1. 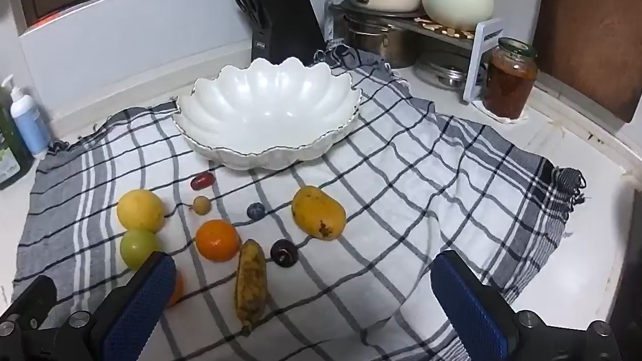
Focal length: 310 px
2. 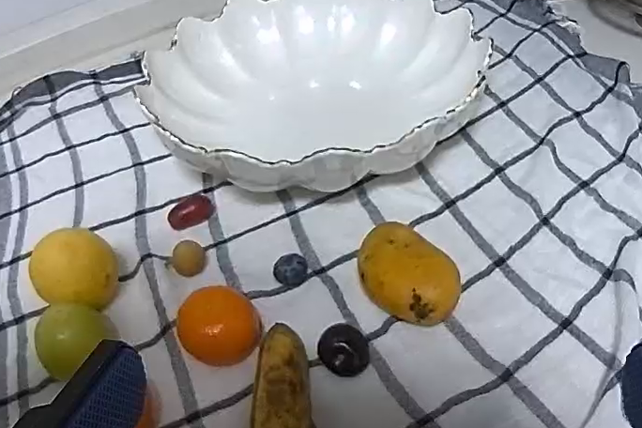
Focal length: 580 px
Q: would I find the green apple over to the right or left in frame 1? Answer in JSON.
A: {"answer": "left"}
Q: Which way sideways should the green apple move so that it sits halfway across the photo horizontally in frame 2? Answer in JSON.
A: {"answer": "right"}
